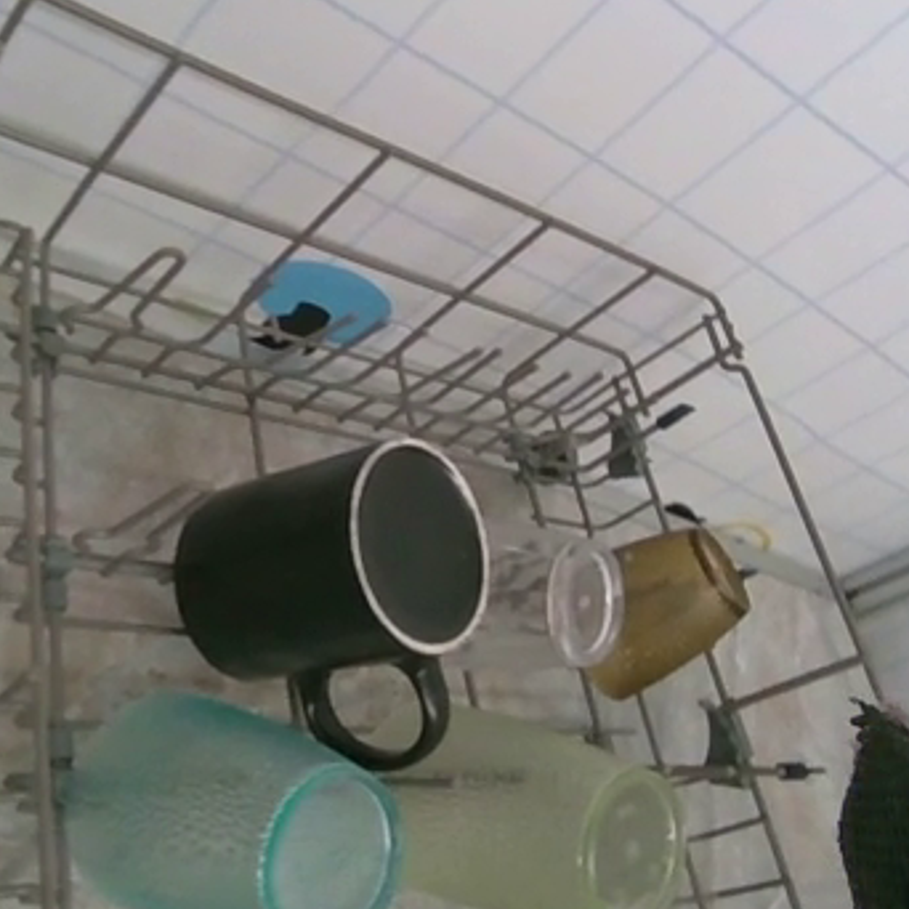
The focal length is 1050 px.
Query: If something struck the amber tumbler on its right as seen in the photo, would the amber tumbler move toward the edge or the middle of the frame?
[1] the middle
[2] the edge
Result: [1] the middle
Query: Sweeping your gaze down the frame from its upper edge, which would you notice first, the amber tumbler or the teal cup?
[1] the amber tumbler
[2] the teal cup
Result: [1] the amber tumbler
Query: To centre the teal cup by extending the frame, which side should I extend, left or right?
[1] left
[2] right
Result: [1] left
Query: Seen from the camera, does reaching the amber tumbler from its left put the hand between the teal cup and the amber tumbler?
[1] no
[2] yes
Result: [2] yes
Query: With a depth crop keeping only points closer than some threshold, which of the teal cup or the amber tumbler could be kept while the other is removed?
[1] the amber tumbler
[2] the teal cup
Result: [2] the teal cup
